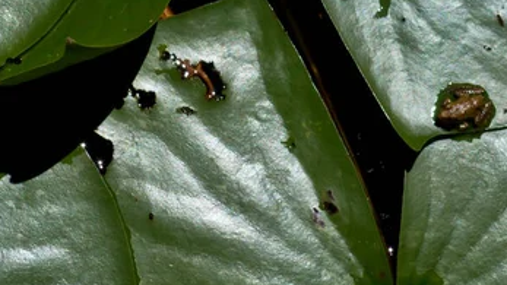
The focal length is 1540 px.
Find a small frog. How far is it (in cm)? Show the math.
Position in the image: (463, 107)
Opposite edges: (436, 110), (494, 105)
Size in the image = sqrt((494 - 436)^2 + (110 - 105)^2) = 58 px
Physical size ≈ 1.7 cm
Distance = focal length * physical size / size in the image = 1540 * 1.7 / 58 = 45.1 cm
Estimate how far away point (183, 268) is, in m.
0.455
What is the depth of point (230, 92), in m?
0.456
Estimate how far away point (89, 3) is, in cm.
44.2
